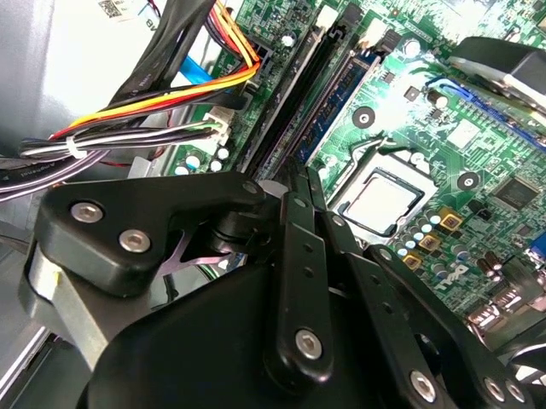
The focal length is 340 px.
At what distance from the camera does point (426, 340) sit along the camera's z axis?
0.10m

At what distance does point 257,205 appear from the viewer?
0.12 m

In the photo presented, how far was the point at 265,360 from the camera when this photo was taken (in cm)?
6.5

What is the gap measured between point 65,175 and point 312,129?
12.0cm

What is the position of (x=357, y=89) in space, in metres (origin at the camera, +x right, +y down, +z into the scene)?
(0.042, -0.055, 0.165)

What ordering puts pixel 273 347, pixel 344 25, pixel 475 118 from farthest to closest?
pixel 475 118 → pixel 344 25 → pixel 273 347

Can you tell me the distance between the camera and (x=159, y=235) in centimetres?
7.8

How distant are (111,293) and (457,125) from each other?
0.599 ft

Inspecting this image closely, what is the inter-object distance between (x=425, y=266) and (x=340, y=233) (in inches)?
5.43

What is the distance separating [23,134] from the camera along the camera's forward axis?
21.5cm

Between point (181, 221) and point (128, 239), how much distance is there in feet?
0.08

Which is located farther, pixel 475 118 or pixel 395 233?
pixel 395 233

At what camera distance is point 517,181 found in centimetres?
19.4

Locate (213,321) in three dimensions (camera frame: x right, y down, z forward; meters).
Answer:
(-0.012, 0.025, 0.069)

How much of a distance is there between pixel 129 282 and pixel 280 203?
69 millimetres

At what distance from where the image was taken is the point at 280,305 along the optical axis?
72mm

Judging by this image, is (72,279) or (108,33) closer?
(72,279)

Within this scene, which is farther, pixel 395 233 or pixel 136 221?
pixel 395 233

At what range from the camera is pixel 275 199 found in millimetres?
133

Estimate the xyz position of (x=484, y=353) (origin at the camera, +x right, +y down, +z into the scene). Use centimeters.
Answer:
(5.8, 4.1, 9.1)

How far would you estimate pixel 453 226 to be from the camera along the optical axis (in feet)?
0.68

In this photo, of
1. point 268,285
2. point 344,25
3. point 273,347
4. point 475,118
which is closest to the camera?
point 273,347

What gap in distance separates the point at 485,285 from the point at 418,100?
15.0cm
